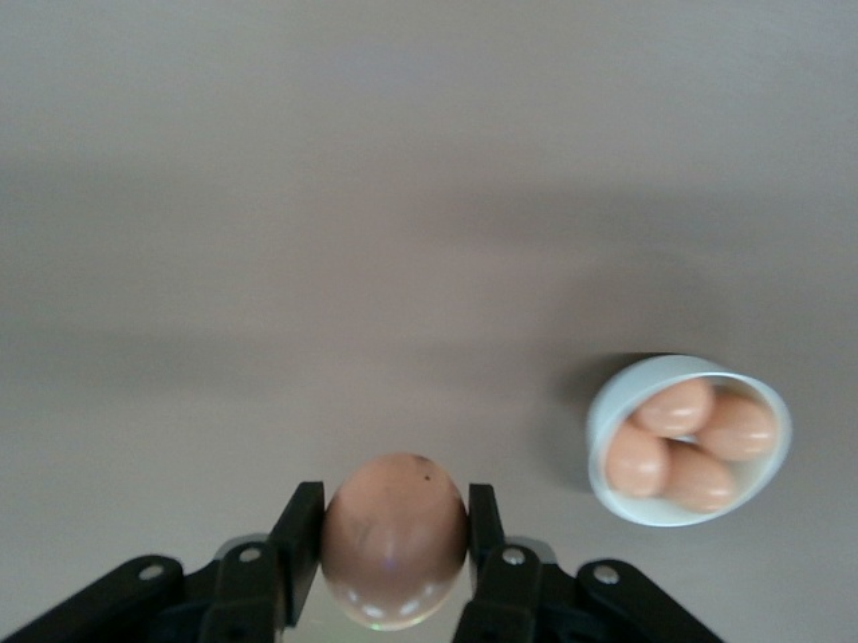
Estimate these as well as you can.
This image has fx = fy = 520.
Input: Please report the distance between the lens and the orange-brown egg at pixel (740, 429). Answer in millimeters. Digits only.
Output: 310
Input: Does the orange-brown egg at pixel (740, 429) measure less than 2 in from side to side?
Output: Yep
